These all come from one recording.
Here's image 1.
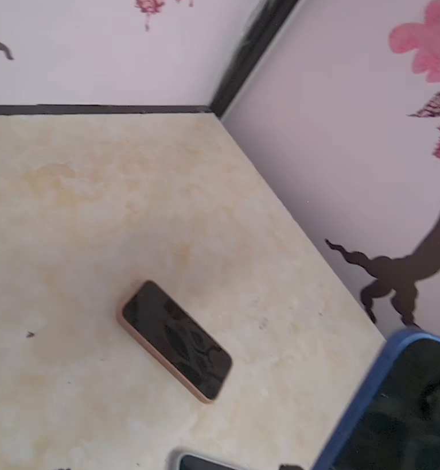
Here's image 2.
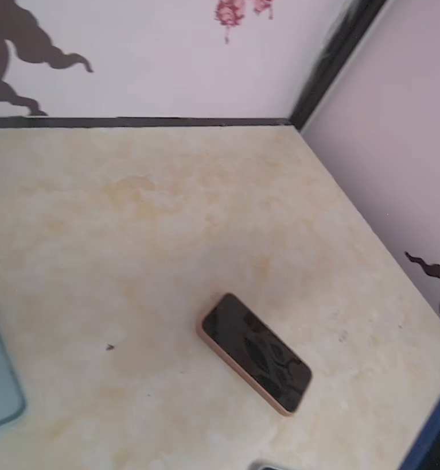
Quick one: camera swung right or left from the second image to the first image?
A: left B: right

B

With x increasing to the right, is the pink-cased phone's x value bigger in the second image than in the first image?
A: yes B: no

A

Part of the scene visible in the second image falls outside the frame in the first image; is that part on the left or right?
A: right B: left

B

